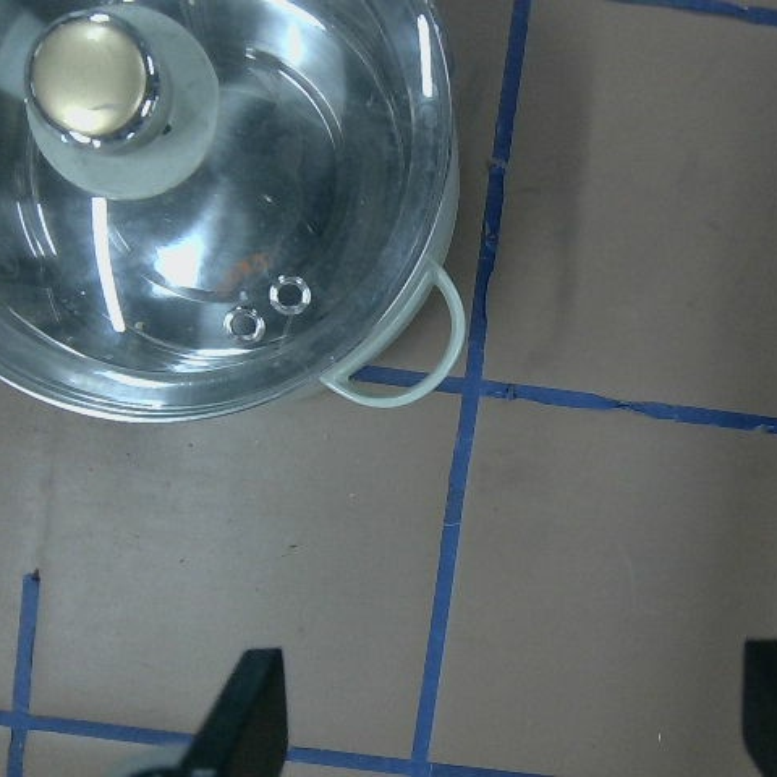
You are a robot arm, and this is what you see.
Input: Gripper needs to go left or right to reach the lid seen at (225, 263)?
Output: left
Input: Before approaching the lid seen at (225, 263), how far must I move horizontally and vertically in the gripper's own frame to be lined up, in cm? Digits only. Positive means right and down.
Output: [-13.1, -10.0]
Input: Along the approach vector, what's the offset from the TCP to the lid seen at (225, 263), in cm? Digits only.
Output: 23.6
